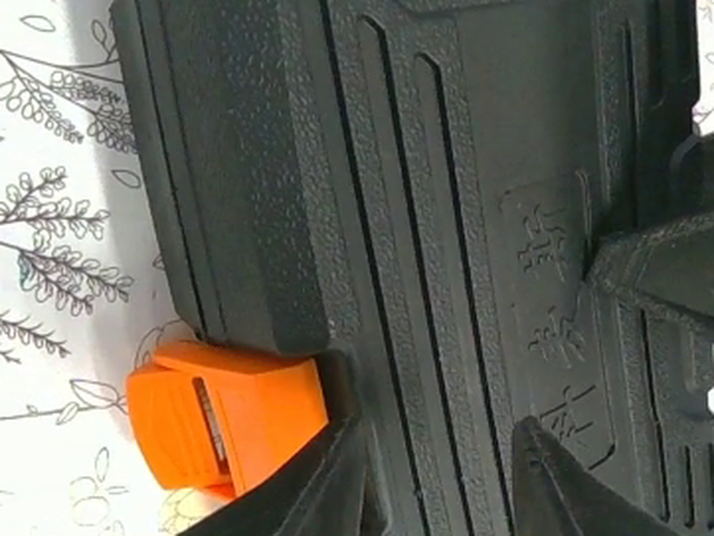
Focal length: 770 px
Is the gap between the camera and pixel x=200, y=366 smaller than 7 cm?
a: Yes
b: No
b
the depth at pixel x=99, y=236?
a: 32 cm
b: 19 cm
b
Along the viewing direction, how far away is pixel x=477, y=327?
a: 17 cm
b: 29 cm
a
Which is nearer in depth, pixel x=614, y=153 or pixel x=434, y=390?
a: pixel x=614, y=153
b: pixel x=434, y=390
b
How far away does pixel x=637, y=521 sit from the point where this was shot?
a: 2 cm
b: 9 cm
c: 4 cm
d: 6 cm
b
Tell me the distance from the camera to pixel x=513, y=173.
a: 17 cm
b: 64 cm
c: 33 cm
a
